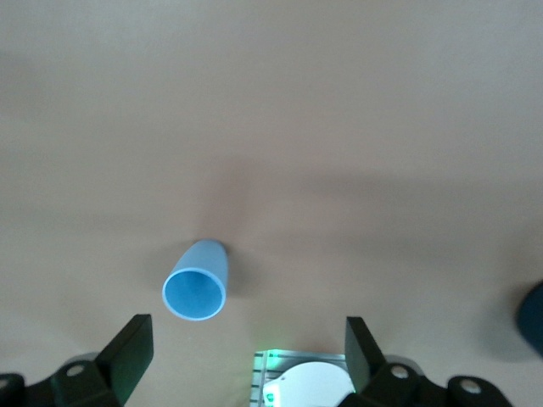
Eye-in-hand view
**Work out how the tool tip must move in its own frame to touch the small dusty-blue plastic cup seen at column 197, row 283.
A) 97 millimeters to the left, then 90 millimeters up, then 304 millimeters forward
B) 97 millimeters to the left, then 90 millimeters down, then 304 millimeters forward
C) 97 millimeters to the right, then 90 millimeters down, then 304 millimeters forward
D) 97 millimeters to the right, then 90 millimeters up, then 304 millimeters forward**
B

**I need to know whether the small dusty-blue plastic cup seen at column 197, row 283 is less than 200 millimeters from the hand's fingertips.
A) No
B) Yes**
A

